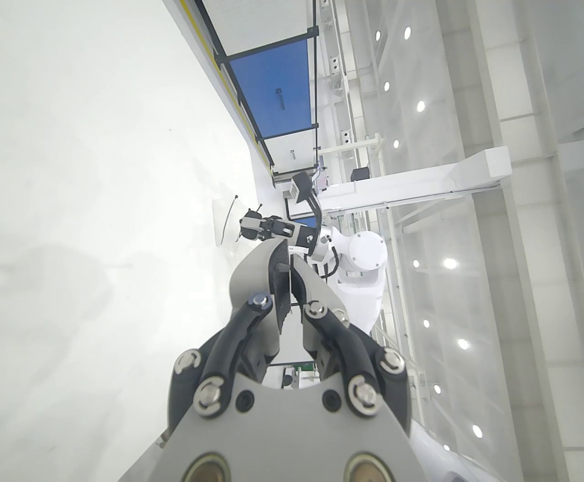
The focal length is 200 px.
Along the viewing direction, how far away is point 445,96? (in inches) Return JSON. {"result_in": 116.5}
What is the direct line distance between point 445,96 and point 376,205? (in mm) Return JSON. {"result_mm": 1789}
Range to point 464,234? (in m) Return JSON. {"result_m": 3.090}
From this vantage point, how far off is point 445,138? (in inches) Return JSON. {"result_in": 120.2}
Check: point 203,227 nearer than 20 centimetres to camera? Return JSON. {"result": false}
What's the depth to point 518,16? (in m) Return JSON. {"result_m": 2.417}
